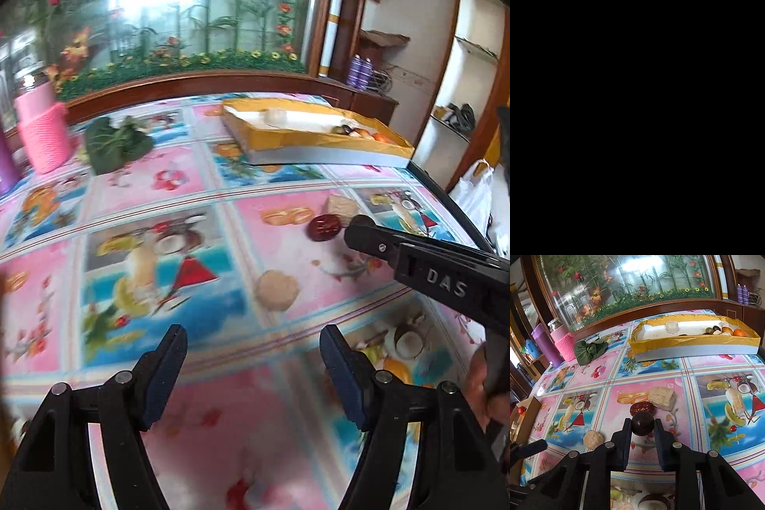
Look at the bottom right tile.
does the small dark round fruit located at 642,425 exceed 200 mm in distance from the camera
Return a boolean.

False

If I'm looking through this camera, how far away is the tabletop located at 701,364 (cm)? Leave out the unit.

19

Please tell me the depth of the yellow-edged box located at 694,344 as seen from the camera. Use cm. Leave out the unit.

19

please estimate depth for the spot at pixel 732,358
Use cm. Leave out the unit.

18

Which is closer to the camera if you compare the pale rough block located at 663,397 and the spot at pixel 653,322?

pale rough block located at 663,397

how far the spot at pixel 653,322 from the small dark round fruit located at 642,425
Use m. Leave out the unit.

0.34

